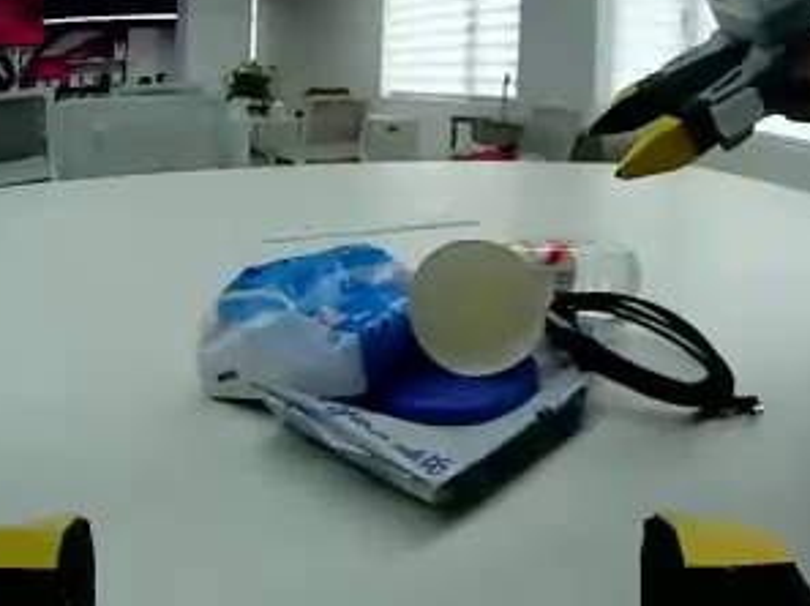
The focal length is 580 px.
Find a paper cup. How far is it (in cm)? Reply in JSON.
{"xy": [481, 301], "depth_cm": 29.9}
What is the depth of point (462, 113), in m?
3.996
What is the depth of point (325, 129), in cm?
344.3
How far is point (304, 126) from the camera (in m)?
3.382
